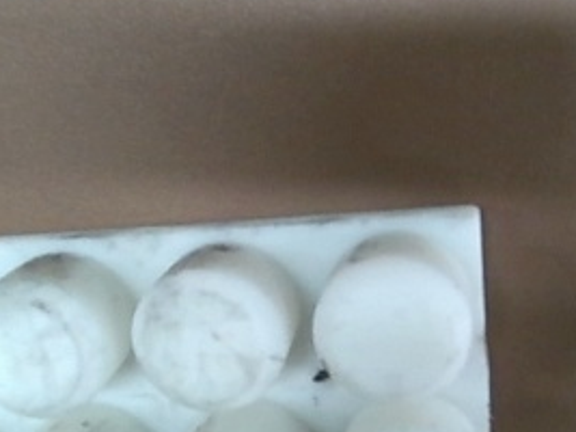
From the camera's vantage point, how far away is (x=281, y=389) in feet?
0.53

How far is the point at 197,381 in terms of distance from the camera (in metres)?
0.15

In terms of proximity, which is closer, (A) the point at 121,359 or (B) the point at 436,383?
(B) the point at 436,383

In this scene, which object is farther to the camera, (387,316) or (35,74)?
(35,74)

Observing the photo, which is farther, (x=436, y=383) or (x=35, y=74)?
(x=35, y=74)

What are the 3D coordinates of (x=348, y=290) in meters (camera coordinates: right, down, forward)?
(0.010, 0.013, 0.140)

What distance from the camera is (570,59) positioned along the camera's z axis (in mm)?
144

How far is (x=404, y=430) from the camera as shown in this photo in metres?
0.14

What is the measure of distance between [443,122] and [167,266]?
0.192ft

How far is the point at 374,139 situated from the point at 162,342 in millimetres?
52

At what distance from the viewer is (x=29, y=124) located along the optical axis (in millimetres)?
164

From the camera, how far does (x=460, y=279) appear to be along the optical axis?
0.14m

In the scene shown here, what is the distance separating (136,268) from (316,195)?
3.7 centimetres

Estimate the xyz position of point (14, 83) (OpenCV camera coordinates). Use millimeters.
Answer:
(-50, -25, 163)

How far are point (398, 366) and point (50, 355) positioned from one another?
61mm

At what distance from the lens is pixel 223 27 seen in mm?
153

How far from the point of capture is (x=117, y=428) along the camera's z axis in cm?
16.4

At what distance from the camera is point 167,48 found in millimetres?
156

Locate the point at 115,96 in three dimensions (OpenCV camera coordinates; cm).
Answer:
(-3.2, -2.2, 16.0)

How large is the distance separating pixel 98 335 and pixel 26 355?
12 millimetres
